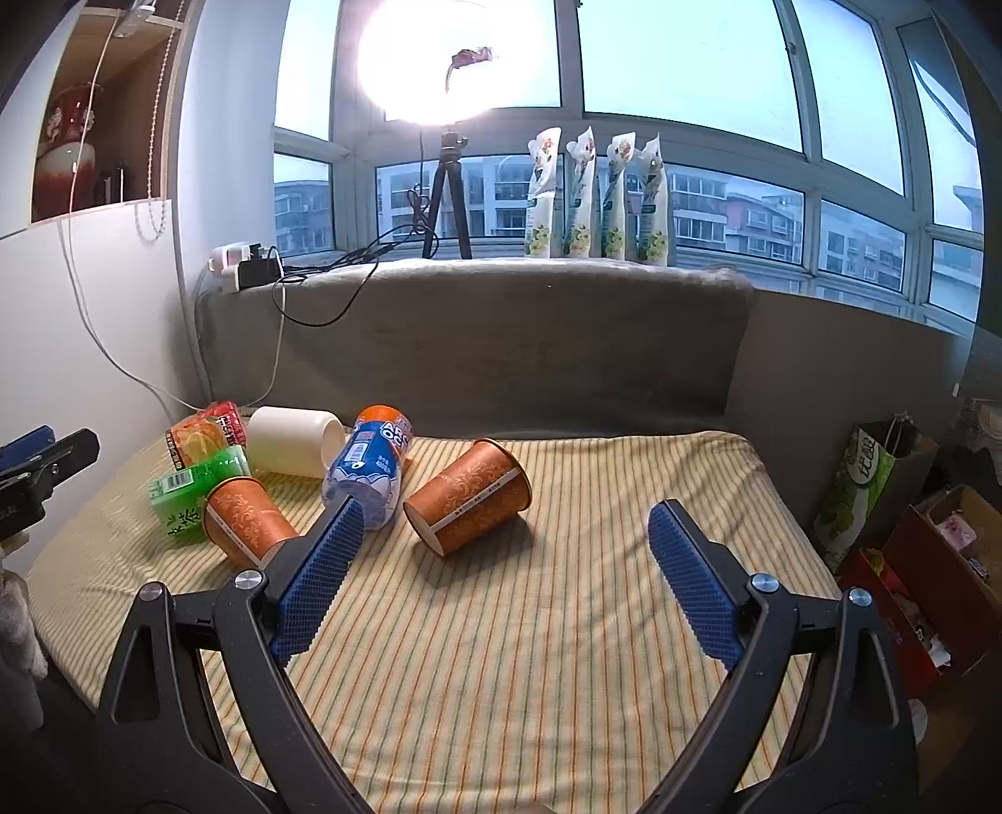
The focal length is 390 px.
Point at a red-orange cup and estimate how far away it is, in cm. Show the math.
Pixel: (481, 490)
Edge pixels: (447, 467), (488, 529)
Size in the image = sqrt((488 - 447)**2 + (529 - 467)**2) = 74 px
True size ~ 5.7 cm
Depth = focal length * true size / size in the image = 390 * 5.7 / 74 = 30.0 cm
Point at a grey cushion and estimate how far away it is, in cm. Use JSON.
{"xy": [506, 349], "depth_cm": 45.9}
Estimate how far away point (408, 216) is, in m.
1.150
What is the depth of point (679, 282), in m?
0.406
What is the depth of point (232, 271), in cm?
45.8
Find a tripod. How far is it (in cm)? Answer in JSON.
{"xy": [454, 142], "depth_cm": 47.1}
